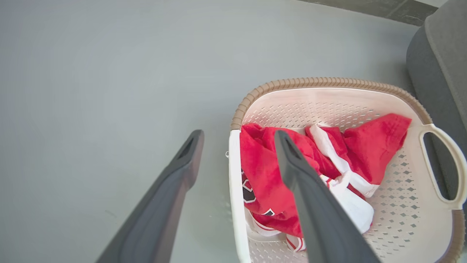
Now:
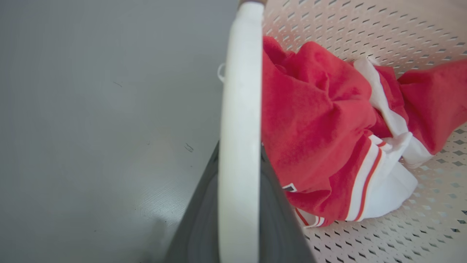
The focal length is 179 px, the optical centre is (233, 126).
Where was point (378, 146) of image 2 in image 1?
[327, 182]
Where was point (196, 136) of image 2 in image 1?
[209, 186]
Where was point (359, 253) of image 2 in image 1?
out of view
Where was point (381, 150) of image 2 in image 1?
[329, 184]
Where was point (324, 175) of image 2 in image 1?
[292, 204]
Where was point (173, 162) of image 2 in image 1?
[192, 206]
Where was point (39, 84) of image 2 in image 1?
[109, 153]
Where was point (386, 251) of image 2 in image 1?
out of view
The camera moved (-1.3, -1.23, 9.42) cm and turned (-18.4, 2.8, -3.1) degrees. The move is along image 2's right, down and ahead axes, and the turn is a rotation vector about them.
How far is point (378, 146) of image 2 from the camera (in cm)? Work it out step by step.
Match in image 1: (327, 182)
Lens distortion: small
With the camera's turn undone = (327, 182) rotated by (18.4, -2.8, 3.1) degrees = (310, 127)
Shift in x = 310 − 378 = -68 px
Pixels from centre = 310 − 233 = 77 px
Depth = (focal length × move right − pixels from centre × move ahead) ÷ shift = (179 × (-1.3) − 77 × 9.42) ÷ (-68) = (-232.7 − 725.34) ÷ (-68) = -958.04 ÷ (-68) = 14.1 cm
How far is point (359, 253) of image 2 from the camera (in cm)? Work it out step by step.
Match in image 1: out of view, so can't triangulate
Estimated depth ≈ 16.3 cm
